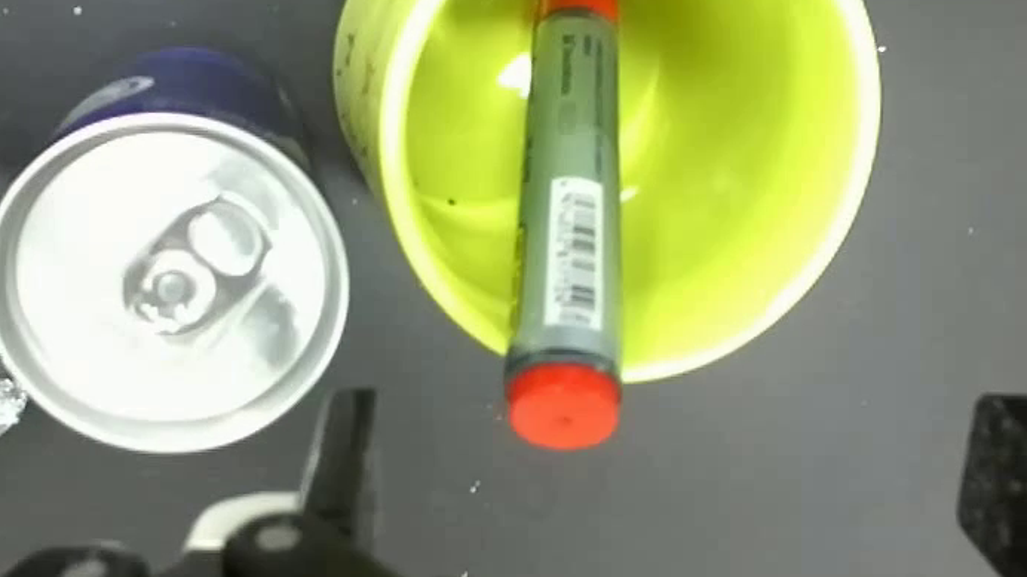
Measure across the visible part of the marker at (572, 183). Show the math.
Actual size ≈ 1.6 cm
Endpoints: (523, 183), (619, 183)
Apparent size = 619 − 523 = 96 px
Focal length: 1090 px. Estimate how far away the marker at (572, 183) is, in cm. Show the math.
Depth = focal length × actual size ÷ apparent size = 1090 × 1.6 ÷ 96 = 18.2 cm
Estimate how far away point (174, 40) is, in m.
0.25
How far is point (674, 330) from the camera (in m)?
0.20
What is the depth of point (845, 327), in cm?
31.2
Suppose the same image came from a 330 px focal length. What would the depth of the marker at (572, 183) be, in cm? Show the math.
Depth = focal length × actual size ÷ apparent size = 330 × 1.6 ÷ 96 = 5.5 cm
